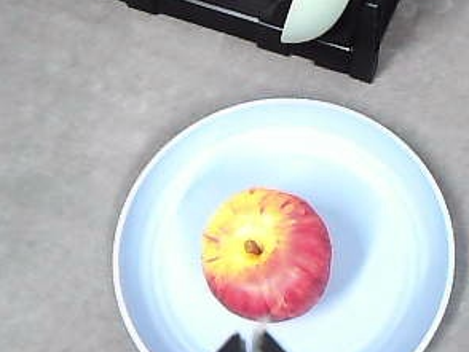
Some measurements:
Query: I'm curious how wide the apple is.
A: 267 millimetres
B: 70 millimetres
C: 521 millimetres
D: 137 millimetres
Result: B: 70 millimetres
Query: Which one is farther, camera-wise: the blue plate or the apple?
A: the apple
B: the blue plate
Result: B: the blue plate
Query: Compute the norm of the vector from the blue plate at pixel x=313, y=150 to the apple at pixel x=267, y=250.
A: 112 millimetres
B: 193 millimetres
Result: A: 112 millimetres
